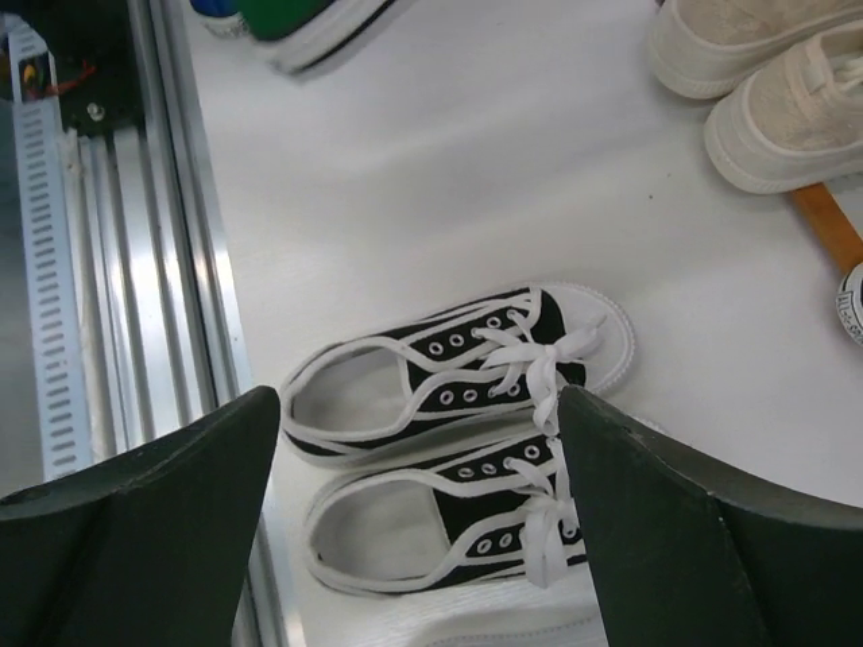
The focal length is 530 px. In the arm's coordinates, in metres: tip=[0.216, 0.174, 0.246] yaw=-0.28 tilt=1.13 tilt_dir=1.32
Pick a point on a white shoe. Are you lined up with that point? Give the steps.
White shoe: pixel (786, 134)
Going straight down, the gripper lands at: (443, 437)
Error right in the image ≈ 0.218 m
Error up in the image ≈ 0.183 m
Image right, in the arm's axes = (cos(yaw), sin(yaw)) = (cos(-0.28), sin(-0.28)) = (0.961, -0.276)
Image up, in the arm's axes = (-sin(yaw), cos(yaw)) = (0.276, 0.961)
Move = error right × image right + error up × image up = 0.218 × (0.961, -0.276) + 0.183 × (0.276, 0.961) = (0.260, 0.116) m
Target = tip + move = (0.216, 0.174) + (0.260, 0.116) = (0.476, 0.290) m
Distance to move = √(0.260² + 0.116²) = 0.285 m
Lined up (within 0.02 m)? 0.285 ≥ 0.02, so no
